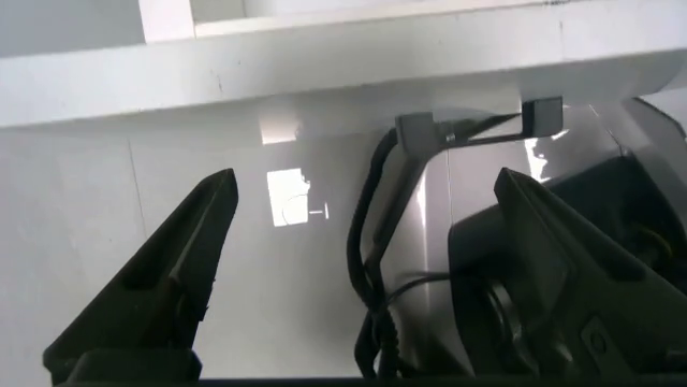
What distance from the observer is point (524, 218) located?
4.23 inches

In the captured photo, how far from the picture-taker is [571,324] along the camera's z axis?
0.086 metres
